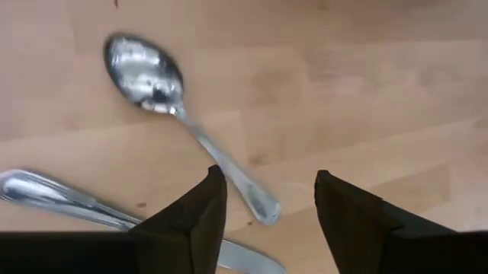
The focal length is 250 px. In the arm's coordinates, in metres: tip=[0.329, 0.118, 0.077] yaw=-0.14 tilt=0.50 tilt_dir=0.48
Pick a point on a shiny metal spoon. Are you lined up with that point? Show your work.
Shiny metal spoon: pixel (183, 114)
Where the gripper would land: (215, 158)
Error right in the picture ≈ -0.023 m
Error up in the picture ≈ 0.033 m
Picture right, in the arm's axes = (cos(yaw), sin(yaw)) = (cos(-0.14), sin(-0.14)) = (0.990, -0.140)
Picture up, in the arm's axes = (-sin(yaw), cos(yaw)) = (0.140, 0.990)
Move = error right × picture right + error up × picture up = -0.023 × (0.990, -0.140) + 0.033 × (0.140, 0.990) = (-0.018, 0.036) m
Target = tip + move = (0.329, 0.118) + (-0.018, 0.036) = (0.311, 0.154) m
Length of the move = √((-0.018)² + 0.036²) = 0.040 m
Lined up (within 0.02 m)? 0.040 ≥ 0.02, so no
